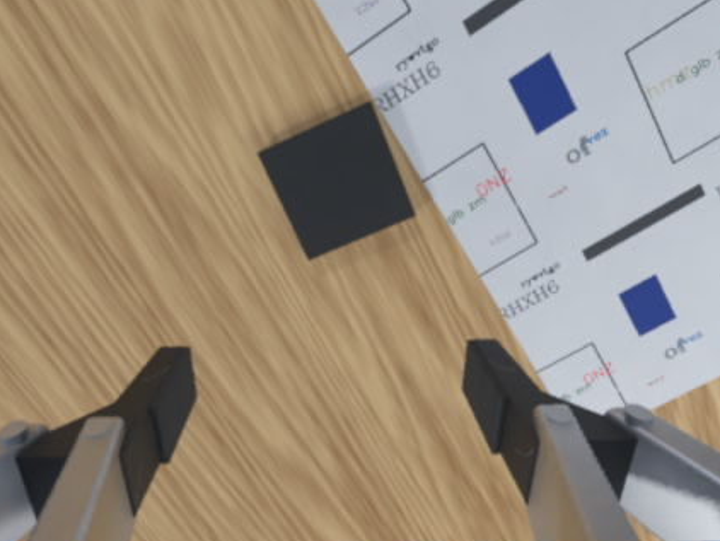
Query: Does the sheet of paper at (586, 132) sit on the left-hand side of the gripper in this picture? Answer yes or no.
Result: no
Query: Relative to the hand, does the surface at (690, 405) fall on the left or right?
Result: right
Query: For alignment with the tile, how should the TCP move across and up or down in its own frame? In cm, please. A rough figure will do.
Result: right: 1 cm / up: 3 cm
